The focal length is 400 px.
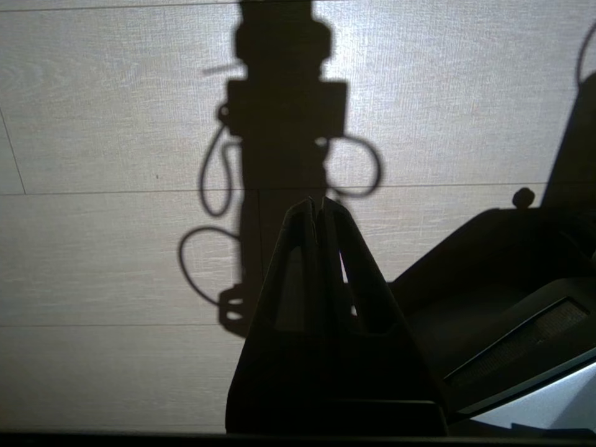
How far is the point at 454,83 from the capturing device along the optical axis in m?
0.438

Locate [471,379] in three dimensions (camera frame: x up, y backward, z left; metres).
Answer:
(-0.126, -0.332, -0.140)

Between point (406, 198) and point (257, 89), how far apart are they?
8.48 inches

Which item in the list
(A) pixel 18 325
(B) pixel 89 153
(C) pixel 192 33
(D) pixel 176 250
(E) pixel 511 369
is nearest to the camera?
(E) pixel 511 369

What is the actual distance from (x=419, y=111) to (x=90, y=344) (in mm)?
545

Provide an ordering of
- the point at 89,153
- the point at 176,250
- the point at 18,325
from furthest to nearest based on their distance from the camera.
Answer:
the point at 18,325 > the point at 176,250 > the point at 89,153

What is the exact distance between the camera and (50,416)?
64.3cm

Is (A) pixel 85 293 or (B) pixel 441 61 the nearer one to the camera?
(B) pixel 441 61

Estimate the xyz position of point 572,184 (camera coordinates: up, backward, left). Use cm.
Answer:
(4.6, -48.8, -32.2)

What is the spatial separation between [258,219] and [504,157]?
11.60 inches

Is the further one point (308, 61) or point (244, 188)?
point (244, 188)

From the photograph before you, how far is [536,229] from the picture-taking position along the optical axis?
51.0cm

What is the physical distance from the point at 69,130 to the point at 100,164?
0.160 feet

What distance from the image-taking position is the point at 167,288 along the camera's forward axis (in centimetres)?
53.5

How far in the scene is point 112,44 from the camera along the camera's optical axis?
412mm

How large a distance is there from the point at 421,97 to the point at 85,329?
0.538 metres

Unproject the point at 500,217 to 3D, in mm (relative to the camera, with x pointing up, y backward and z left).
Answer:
(7, -505, -246)

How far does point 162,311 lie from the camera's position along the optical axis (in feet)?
1.807

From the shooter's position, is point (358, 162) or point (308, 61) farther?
point (358, 162)

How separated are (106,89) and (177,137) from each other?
89 mm

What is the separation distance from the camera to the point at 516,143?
0.467m

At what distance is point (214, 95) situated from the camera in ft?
1.431

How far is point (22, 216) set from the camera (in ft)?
1.607
